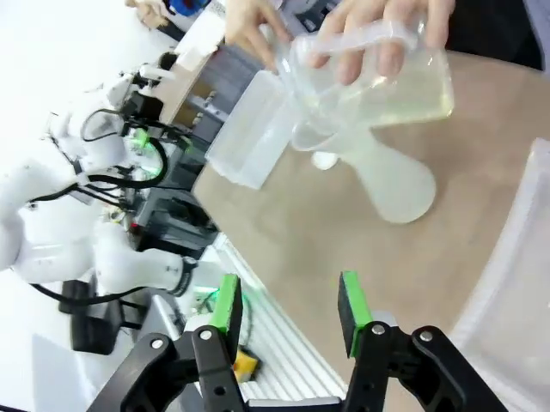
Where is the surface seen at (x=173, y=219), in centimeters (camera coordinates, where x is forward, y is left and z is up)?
(216.0, 75.0, -6.3)

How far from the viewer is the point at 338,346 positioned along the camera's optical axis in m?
0.449

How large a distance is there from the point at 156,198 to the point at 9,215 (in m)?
1.261

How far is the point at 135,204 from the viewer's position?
1851mm

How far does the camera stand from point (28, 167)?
0.526 metres

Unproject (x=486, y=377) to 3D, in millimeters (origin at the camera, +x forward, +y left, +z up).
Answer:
(279, -256, -204)

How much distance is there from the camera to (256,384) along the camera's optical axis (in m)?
0.704

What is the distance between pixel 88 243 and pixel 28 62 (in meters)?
4.100

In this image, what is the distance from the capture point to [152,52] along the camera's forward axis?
387.1cm

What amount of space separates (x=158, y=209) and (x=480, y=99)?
218.3cm

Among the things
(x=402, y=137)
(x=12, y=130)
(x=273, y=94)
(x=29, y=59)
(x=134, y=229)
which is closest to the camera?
(x=402, y=137)

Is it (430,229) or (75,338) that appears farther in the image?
(75,338)

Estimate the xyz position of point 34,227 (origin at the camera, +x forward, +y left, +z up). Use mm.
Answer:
(2794, 2772, -198)

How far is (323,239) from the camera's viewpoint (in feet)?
1.801

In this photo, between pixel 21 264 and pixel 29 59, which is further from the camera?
pixel 29 59

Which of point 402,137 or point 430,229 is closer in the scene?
point 430,229

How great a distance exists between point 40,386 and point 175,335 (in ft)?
1.971

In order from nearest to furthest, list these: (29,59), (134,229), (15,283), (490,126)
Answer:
(490,126) → (134,229) → (15,283) → (29,59)

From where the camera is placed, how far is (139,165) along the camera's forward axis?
175.1 centimetres

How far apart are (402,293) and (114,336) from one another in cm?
259.8

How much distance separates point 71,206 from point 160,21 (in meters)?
2.733

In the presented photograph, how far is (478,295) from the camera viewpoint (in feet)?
1.082

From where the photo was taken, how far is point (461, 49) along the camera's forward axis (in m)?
0.464
